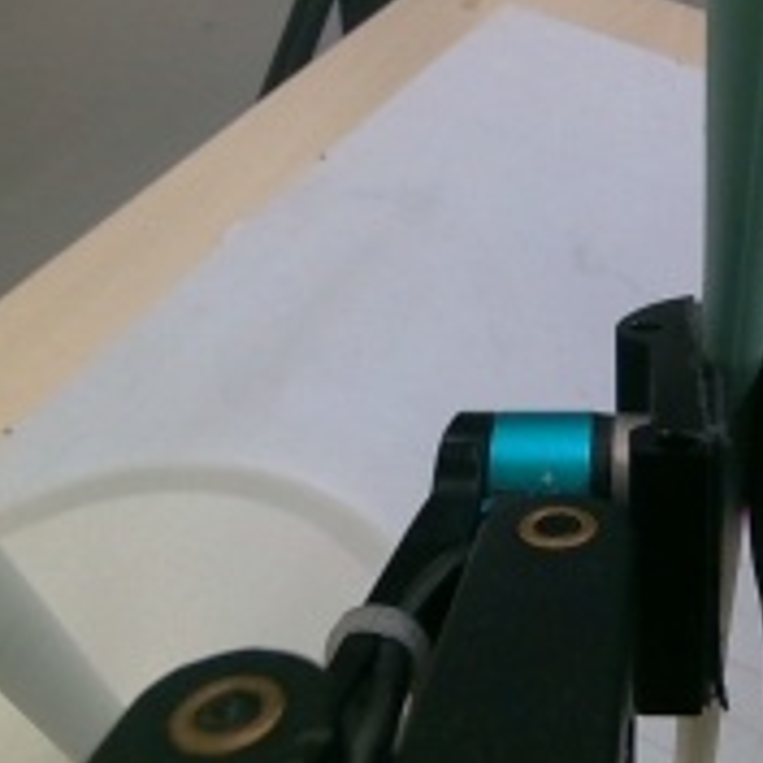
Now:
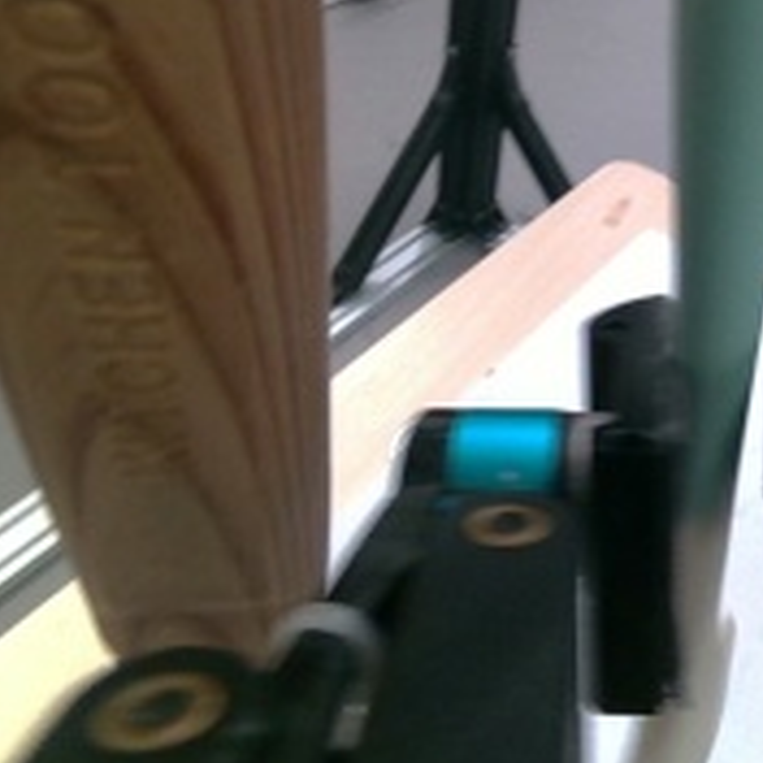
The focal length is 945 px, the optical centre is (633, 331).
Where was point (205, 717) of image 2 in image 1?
on the gripper
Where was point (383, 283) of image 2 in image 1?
hidden
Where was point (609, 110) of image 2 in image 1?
out of view
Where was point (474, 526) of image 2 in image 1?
on the gripper
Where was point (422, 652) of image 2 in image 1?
on the gripper
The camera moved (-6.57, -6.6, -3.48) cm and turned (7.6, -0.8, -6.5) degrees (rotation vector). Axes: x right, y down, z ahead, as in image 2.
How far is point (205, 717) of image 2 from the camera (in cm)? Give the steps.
Same point in image 1: it moves with the camera, so can't triangulate
Estimated depth ~ 5.4 cm
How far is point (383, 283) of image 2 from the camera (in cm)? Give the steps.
Same point in image 1: hidden, so can't triangulate
Estimated depth ~ 151.8 cm
